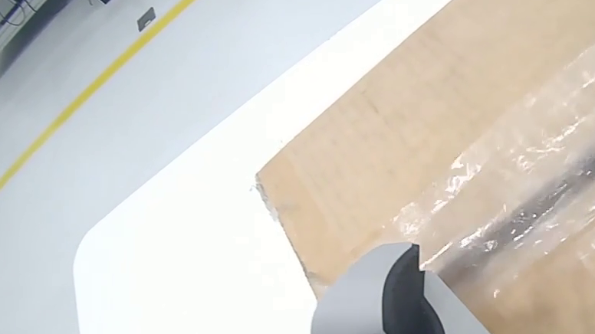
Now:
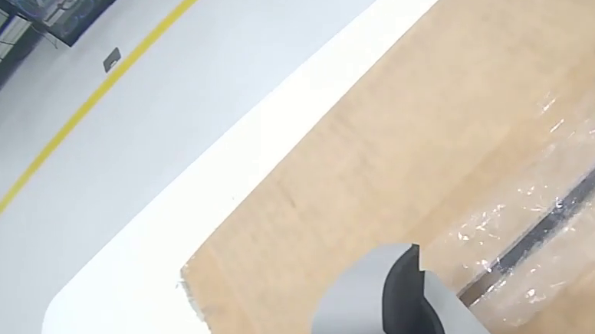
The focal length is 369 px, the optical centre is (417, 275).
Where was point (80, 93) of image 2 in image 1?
[111, 50]
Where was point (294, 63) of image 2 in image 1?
[330, 35]
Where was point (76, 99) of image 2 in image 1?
[107, 55]
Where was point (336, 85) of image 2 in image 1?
[393, 38]
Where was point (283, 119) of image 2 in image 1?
[336, 69]
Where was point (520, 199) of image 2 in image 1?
out of view
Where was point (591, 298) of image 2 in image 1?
out of view
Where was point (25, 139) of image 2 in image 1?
[54, 92]
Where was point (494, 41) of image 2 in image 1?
out of view
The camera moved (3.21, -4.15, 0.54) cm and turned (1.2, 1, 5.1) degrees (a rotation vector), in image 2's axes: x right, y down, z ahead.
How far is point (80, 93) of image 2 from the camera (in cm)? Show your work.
Match in image 1: (111, 50)
Lens distortion: too large to triangulate
Depth by eye ≈ 176.0 cm
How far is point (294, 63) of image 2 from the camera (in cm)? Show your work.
Match in image 1: (330, 35)
Lens distortion: too large to triangulate
Depth by eye ≈ 130.9 cm
